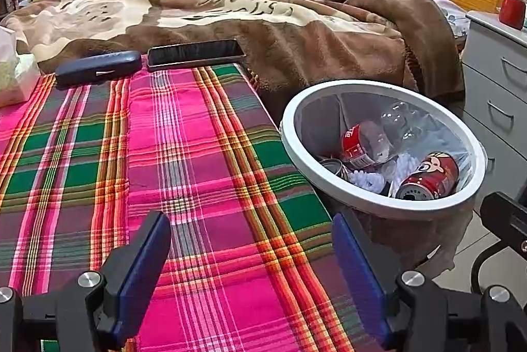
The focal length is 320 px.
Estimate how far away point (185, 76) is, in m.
0.45
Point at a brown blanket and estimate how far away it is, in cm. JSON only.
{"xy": [307, 21], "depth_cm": 78.6}
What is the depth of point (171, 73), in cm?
45.6
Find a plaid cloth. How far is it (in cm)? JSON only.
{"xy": [252, 343], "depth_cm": 16.1}
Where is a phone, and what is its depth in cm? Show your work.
Position in the image: (224, 51)
Endpoints: (148, 59), (242, 50)
Apparent span = sqrt((242 - 148)^2 + (59 - 50)^2) = 94 px
Real span: about 15.5 cm
Distance = focal length * real span / apparent span = 320 * 15.5 / 94 = 52.8 cm
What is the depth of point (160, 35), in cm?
66.5
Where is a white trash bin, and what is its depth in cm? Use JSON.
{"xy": [418, 231], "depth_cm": 24.9}
